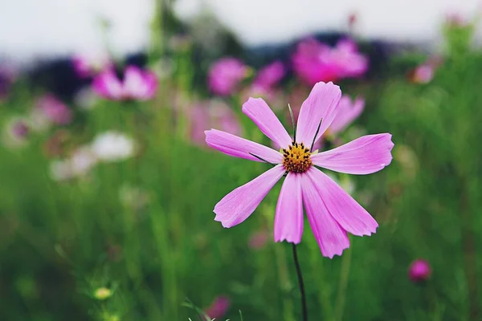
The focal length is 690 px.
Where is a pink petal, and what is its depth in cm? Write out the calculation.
Location: (323, 221)
Edges: (303, 176), (338, 254)
Apparent span = sqrt((338 - 303)**2 + (254 - 176)**2) = 85 px
Real span ~ 3.2 cm
Depth = focal length * real span / apparent span = 690 * 3.2 / 85 = 26.0 cm
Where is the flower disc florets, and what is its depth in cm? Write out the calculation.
Location: (296, 158)
Edges: (293, 141), (299, 172)
Apparent span = sqrt((299 - 293)**2 + (172 - 141)**2) = 32 px
Real span ~ 1.2 cm
Depth = focal length * real span / apparent span = 690 * 1.2 / 32 = 25.9 cm
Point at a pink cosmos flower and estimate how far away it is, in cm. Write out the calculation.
Location: (304, 173)
Edges: (209, 130), (377, 225)
Apparent span = sqrt((377 - 209)**2 + (225 - 130)**2) = 193 px
Real span ~ 7.3 cm
Depth = focal length * real span / apparent span = 690 * 7.3 / 193 = 26.1 cm
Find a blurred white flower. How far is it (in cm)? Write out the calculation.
Location: (74, 164)
Edges: (51, 176), (95, 155)
Apparent span = sqrt((95 - 51)**2 + (176 - 155)**2) = 49 px
Real span ~ 5.3 cm
Depth = focal length * real span / apparent span = 690 * 5.3 / 49 = 74.6 cm
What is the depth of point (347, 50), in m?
0.41
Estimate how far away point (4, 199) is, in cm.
91.0
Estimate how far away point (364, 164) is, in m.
0.26
